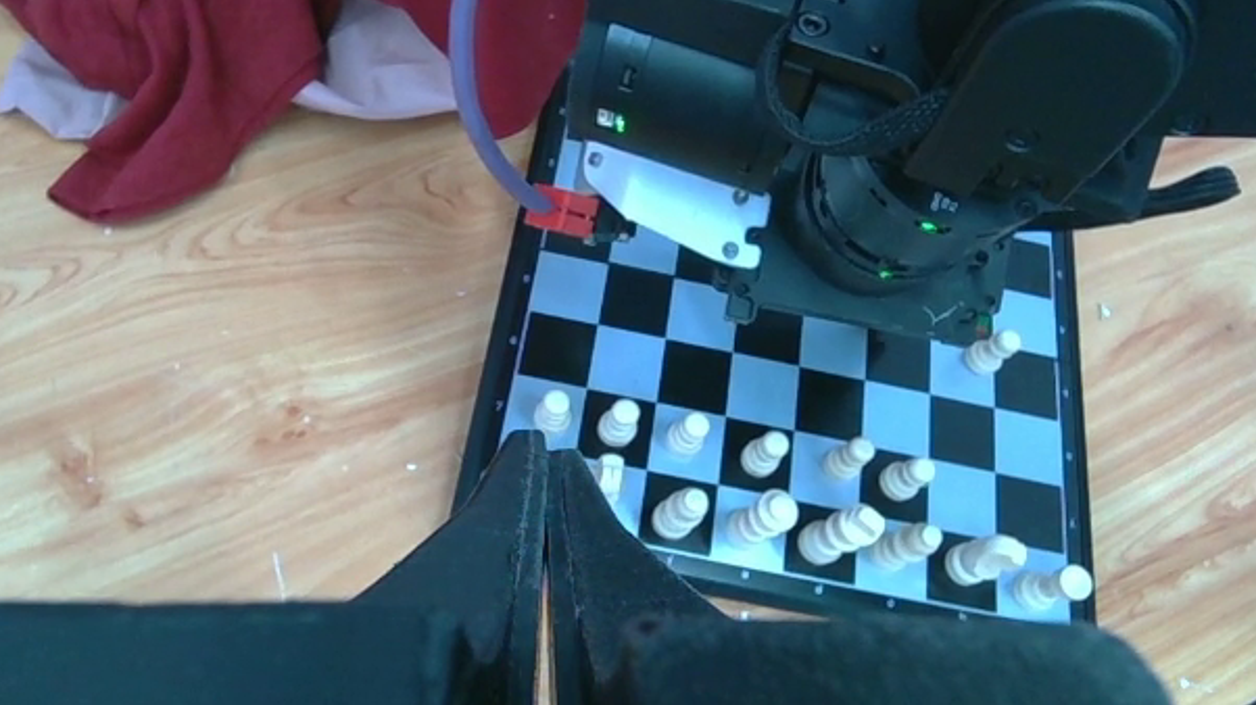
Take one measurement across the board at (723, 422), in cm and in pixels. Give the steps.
Real span ≈ 28.4 cm
Opposite edges: (473, 419), (1082, 427)
Span in pixels = sqrt((1082 - 473)^2 + (427 - 419)^2) = 609 px
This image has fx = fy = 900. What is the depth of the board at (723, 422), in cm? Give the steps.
Depth = focal length * real span / span in pixels = 900 * 28.4 / 609 = 42.0 cm
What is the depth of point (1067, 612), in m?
0.386
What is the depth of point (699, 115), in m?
0.231
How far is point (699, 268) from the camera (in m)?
0.429
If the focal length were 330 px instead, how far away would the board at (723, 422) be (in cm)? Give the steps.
Depth = focal length * real span / span in pixels = 330 * 28.4 / 609 = 15.4 cm
